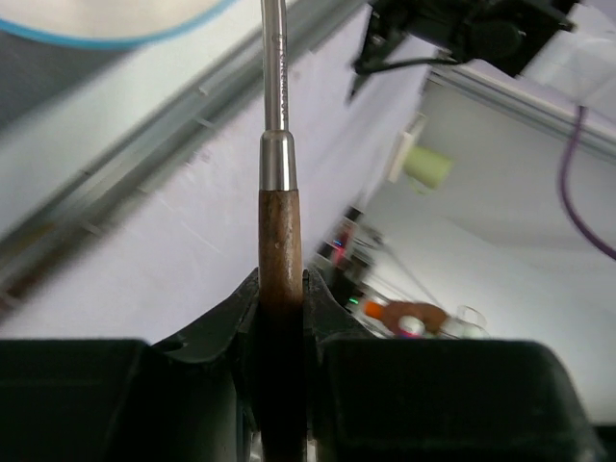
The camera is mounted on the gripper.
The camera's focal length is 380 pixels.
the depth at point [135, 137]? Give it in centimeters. 18.6 centimeters or so.
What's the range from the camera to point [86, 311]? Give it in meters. It's roughly 0.222 meters from the lens.
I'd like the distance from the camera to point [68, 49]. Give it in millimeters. 129 millimeters.
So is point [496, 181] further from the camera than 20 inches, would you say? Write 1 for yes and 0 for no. 1
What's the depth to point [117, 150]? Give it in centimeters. 18.2 centimeters.
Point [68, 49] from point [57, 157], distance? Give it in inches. Roughly 1.8 inches.
